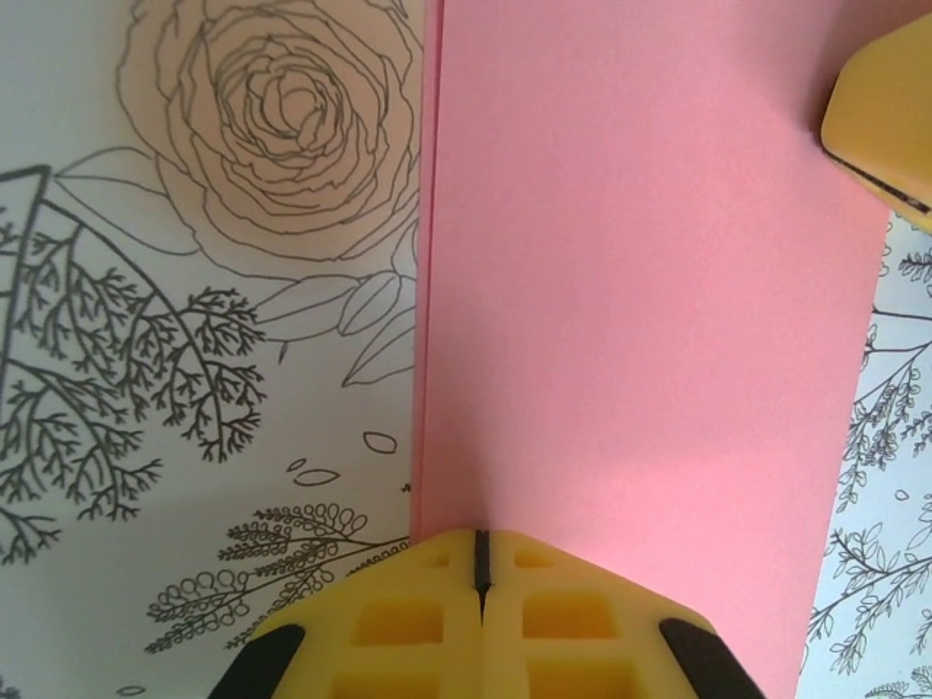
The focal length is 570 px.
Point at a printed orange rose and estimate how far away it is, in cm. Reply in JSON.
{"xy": [277, 109], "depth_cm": 6.9}
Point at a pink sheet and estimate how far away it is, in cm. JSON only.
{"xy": [651, 258], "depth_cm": 9.1}
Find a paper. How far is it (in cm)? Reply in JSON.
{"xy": [211, 159], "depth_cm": 6.8}
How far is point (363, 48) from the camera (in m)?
0.071
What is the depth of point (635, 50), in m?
0.081
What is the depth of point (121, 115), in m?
0.063
